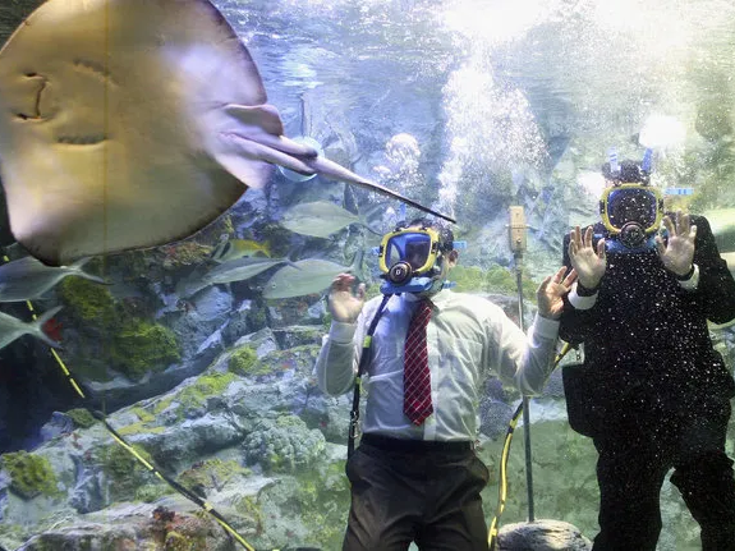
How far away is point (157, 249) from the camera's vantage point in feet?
20.9

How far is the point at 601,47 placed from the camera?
31.1ft

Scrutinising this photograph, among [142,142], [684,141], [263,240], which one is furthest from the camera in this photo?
[684,141]

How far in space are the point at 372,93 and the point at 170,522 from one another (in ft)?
35.6

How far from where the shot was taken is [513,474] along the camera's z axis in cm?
555

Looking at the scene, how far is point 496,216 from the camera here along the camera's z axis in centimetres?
1037

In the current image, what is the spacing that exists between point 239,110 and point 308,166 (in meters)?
0.36

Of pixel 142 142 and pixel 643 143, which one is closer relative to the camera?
pixel 142 142

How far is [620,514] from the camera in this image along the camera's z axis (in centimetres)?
267

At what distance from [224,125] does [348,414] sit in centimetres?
493

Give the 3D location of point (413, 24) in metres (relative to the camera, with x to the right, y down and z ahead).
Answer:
(0.82, -4.48, 8.80)

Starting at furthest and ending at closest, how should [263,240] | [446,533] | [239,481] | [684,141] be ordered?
[684,141] > [263,240] > [239,481] > [446,533]

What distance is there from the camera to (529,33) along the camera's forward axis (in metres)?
9.16

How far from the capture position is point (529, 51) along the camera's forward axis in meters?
9.89

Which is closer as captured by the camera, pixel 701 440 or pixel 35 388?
pixel 701 440

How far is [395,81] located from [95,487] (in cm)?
997

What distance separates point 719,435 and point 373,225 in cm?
728

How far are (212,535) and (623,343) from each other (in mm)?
3041

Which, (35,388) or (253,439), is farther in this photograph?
(35,388)

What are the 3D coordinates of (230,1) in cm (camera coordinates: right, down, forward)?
(-212, -424, 764)

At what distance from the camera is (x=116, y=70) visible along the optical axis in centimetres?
159

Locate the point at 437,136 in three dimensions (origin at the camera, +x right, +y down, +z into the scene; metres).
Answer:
(1.72, -3.41, 12.06)

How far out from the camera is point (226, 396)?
233 inches
